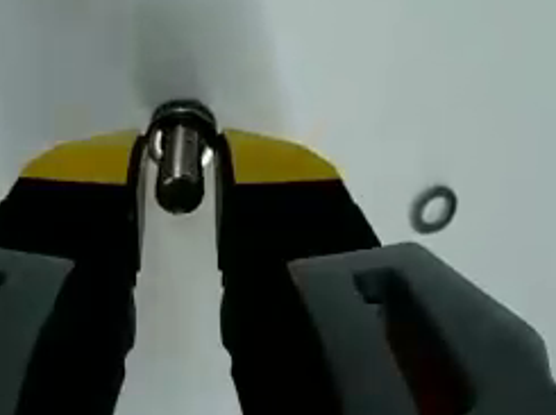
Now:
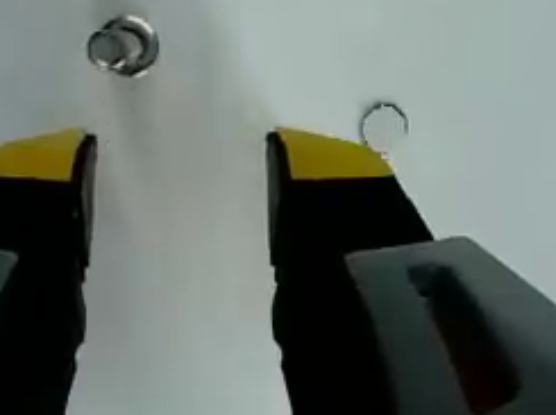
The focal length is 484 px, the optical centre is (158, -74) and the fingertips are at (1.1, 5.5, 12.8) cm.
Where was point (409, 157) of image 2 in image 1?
[453, 236]
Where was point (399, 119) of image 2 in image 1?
[449, 203]
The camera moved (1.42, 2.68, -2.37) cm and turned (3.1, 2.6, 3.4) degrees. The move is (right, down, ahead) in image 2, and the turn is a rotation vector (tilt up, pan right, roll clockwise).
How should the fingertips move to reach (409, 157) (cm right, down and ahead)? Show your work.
Same point in image 1: (453, 236)
Lens distortion: too large to triangulate
Depth: about 15.0 cm
Right of the camera: about 9.5 cm
Down from the camera: about 8.8 cm
Offset = (right, down, depth) - fingertips = (9.5, 8.8, 15.0) - (1.1, 5.5, 12.8) = (8.4, 3.3, 2.2) cm
Is that point where the fingertips would close? no
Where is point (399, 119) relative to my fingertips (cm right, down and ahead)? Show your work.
Same point in image 1: (449, 203)
Lens distortion: too large to triangulate
Depth: about 15.4 cm
Right of the camera: about 9.0 cm
Down from the camera: about 7.2 cm
Offset = (right, down, depth) - fingertips = (9.0, 7.2, 15.4) - (1.1, 5.5, 12.8) = (7.9, 1.7, 2.6) cm
Is that point where the fingertips would close? no
